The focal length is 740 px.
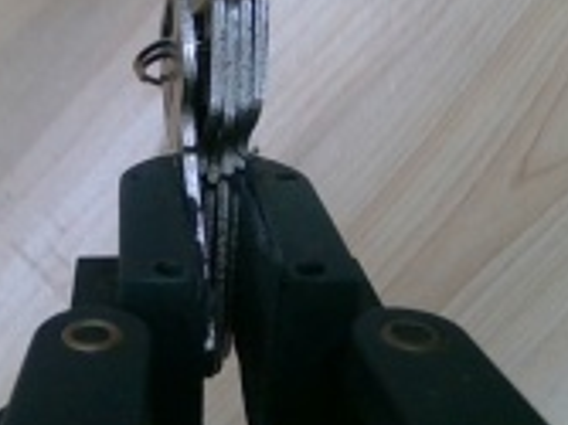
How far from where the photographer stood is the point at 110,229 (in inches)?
9.79

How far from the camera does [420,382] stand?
7.2cm

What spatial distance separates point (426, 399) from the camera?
0.07m

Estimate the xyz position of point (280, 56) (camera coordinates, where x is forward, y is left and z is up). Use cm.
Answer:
(25.6, 0.2, 5.4)

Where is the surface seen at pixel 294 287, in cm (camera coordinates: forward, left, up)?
(8.1, -0.1, -0.8)

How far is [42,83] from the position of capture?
249 mm

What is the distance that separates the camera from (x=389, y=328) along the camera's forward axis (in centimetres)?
8.0

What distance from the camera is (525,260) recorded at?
0.850 ft

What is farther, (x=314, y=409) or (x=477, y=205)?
(x=477, y=205)

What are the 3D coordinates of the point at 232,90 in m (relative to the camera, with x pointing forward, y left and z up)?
(0.096, 0.007, 0.016)

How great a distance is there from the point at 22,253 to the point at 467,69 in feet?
0.54

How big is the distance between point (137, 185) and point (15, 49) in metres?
0.18

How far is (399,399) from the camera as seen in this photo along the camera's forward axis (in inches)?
2.71

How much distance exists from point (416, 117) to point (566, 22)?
2.28 inches

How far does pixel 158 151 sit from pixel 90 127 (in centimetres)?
2.5

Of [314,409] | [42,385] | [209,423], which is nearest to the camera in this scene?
[42,385]

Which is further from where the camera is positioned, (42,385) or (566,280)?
(566,280)

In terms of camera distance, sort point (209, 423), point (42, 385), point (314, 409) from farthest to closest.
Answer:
point (209, 423) → point (314, 409) → point (42, 385)

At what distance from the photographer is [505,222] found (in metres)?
0.26

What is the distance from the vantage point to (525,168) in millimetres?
261

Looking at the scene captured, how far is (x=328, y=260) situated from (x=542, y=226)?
0.19m

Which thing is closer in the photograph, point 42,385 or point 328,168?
point 42,385

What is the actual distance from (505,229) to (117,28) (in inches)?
5.74
